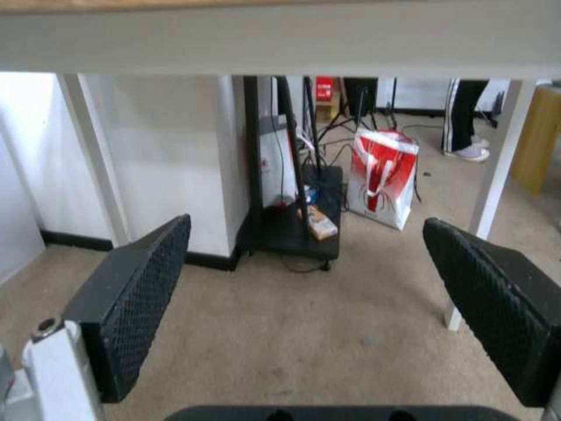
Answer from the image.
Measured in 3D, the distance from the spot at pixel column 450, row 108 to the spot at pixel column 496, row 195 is 1.35 m.
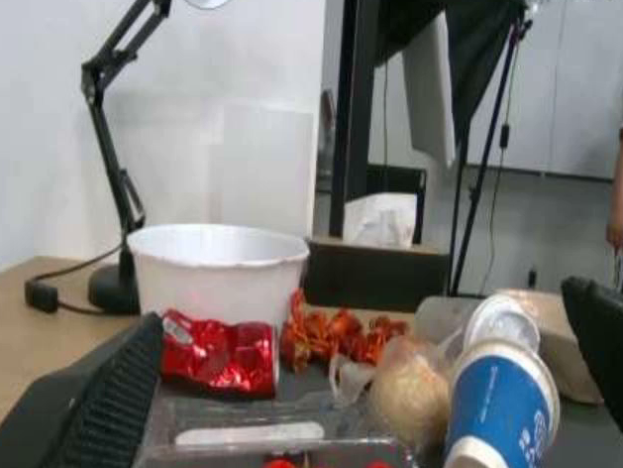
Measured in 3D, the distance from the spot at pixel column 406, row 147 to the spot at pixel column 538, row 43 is 0.80 m.
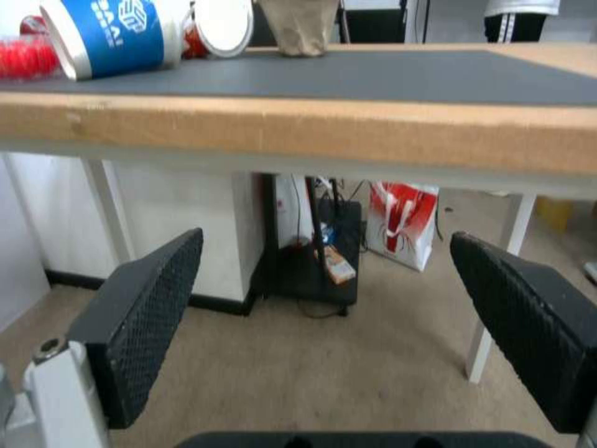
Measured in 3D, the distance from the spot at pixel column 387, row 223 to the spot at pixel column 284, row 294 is 0.52 m.
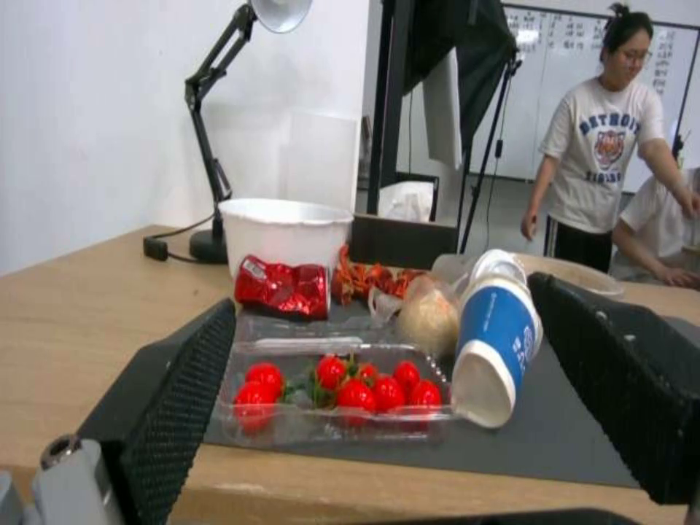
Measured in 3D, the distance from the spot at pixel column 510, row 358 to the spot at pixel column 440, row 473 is 0.10 m.
